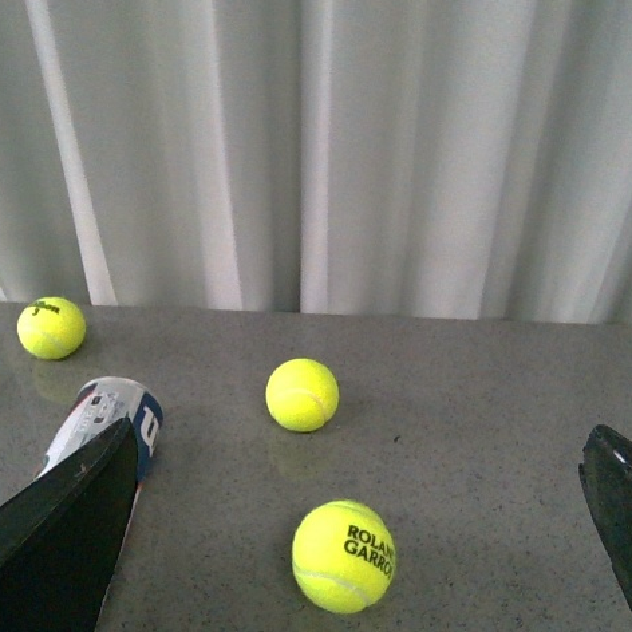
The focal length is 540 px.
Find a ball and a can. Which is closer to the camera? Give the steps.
Ball: pixel (343, 550), depth ≈ 32.7 cm
Can: pixel (109, 401), depth ≈ 42.7 cm
Comparison: 32.7 < 42.7
Closer to the camera: ball
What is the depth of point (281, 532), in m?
0.406
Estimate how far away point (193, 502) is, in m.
0.429
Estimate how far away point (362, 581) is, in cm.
32.4
